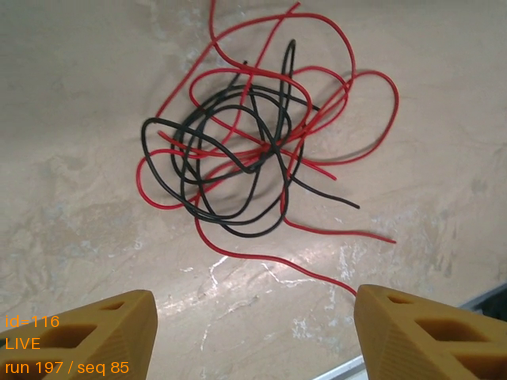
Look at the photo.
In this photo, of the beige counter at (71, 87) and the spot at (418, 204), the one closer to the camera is the beige counter at (71, 87).
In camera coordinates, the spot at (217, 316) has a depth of 26.4cm.
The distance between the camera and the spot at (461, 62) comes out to 32.2cm.
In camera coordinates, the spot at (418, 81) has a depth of 30.8cm.
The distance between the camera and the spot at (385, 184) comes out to 30.4cm.
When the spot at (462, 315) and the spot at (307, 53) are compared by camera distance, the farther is the spot at (307, 53).
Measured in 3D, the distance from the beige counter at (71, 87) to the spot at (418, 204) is 33.2cm.
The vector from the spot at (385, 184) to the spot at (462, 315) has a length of 25.1cm.
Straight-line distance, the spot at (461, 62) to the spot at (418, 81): 6.1cm.
